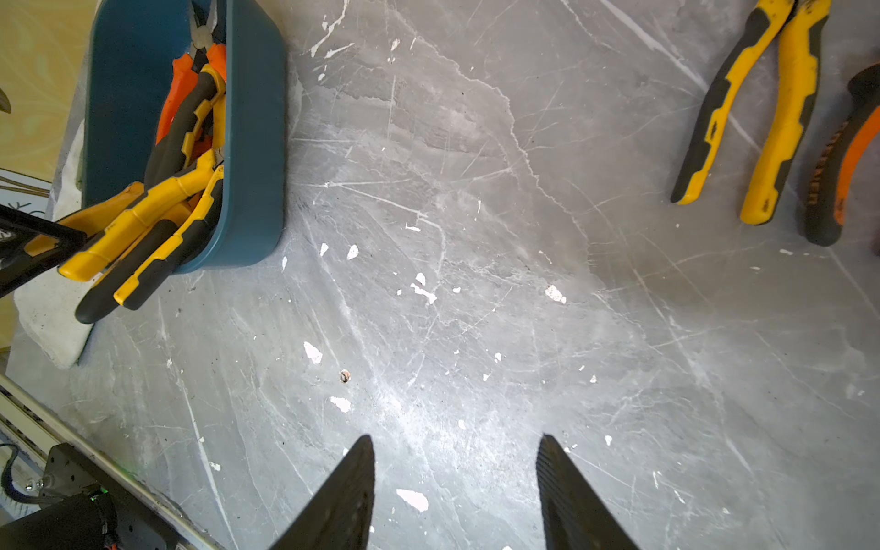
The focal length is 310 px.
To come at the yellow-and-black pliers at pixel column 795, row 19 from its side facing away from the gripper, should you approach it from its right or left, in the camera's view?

right

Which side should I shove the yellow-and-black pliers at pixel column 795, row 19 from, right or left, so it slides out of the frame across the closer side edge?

left

